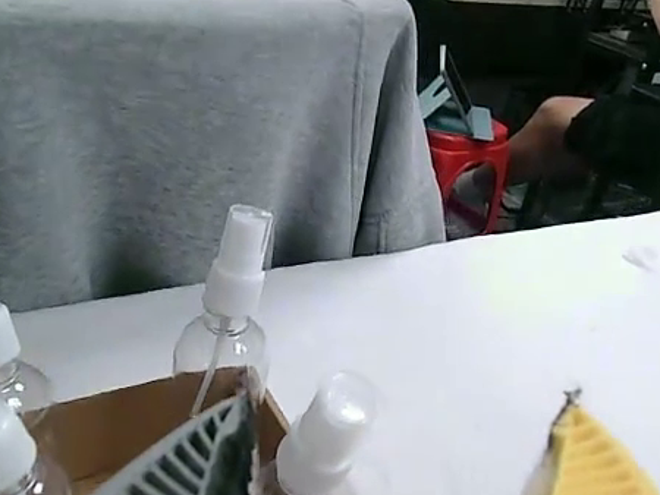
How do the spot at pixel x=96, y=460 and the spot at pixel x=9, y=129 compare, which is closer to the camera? the spot at pixel x=96, y=460
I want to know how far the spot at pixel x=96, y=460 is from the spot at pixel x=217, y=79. 226 mm
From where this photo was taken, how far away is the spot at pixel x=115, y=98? 387 mm
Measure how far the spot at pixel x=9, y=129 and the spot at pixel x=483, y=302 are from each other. 328 mm
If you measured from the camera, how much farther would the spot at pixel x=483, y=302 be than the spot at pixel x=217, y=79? 80 mm
